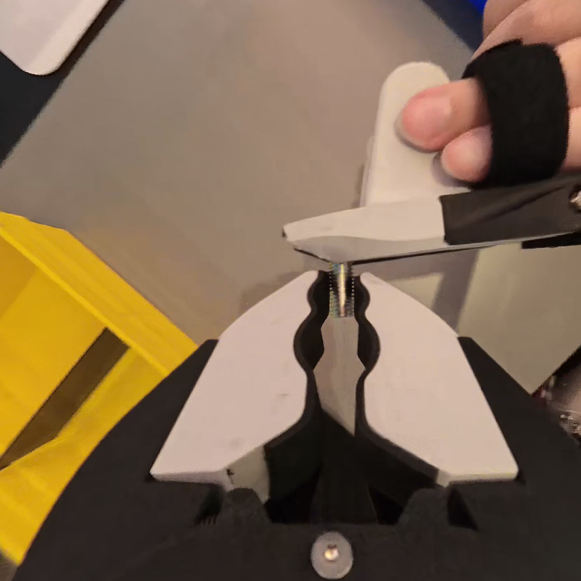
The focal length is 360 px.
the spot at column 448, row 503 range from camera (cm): 5.7
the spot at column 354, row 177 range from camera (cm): 36.7
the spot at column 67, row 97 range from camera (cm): 42.6
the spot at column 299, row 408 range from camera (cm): 7.5
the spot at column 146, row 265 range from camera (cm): 41.8
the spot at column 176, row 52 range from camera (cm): 39.9
